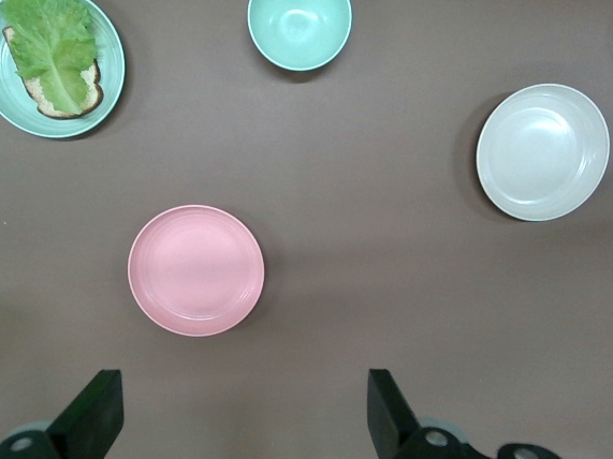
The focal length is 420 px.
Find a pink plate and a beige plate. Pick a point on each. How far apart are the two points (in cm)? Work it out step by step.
Pink plate: at (196, 270), depth ~ 62.4 cm
Beige plate: at (541, 151), depth ~ 59.7 cm
Offset across the image ~ 53.2 cm
Depth offset = 62.4 - 59.7 = 2.7 cm
Total distance = sqrt(offset across the image**2 + depth offset**2) = sqrt(53.2**2 + 2.7**2) = 53.3 cm
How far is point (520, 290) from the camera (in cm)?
64.3
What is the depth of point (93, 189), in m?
0.607
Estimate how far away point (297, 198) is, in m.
0.615
